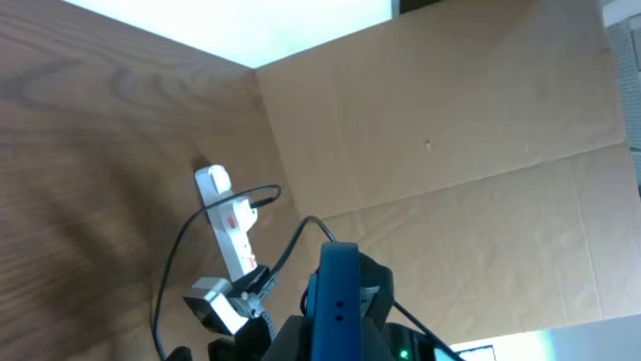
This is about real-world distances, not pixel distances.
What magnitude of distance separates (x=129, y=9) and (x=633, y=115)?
3.16 m

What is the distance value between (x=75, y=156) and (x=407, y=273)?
2.592 feet

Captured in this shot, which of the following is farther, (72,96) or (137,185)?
(137,185)

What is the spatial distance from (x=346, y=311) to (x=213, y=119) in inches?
27.01

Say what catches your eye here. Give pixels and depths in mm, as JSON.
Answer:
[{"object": "cardboard wall", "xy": [453, 136], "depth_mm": 907}]

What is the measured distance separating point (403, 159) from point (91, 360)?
2.454 feet

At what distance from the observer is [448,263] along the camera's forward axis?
0.96 m

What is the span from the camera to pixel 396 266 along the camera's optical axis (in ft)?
3.26

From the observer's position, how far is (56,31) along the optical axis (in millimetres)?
422

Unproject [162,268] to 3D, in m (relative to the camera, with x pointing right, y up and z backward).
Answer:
(-0.187, -0.105, -0.472)

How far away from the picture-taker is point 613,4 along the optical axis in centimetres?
209.6

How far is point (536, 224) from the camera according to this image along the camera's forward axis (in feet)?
2.93

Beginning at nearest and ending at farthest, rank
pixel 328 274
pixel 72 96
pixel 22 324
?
pixel 328 274
pixel 22 324
pixel 72 96

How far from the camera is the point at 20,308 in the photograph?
0.30 m

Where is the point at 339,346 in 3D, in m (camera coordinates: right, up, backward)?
(0.003, -0.030, -0.070)

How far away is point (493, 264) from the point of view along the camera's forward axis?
36.73 inches

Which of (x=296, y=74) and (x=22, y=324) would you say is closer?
(x=22, y=324)

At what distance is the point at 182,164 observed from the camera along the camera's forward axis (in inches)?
22.92
